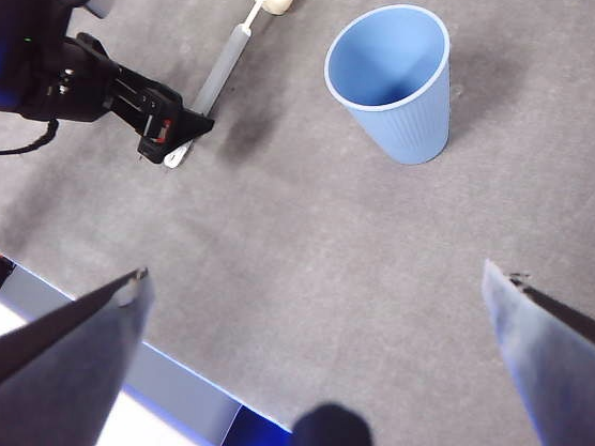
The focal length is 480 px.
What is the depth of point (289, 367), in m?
0.368
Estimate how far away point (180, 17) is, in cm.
58.1
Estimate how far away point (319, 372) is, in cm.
35.8
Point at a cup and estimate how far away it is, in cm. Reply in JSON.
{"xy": [386, 72], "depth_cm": 37.7}
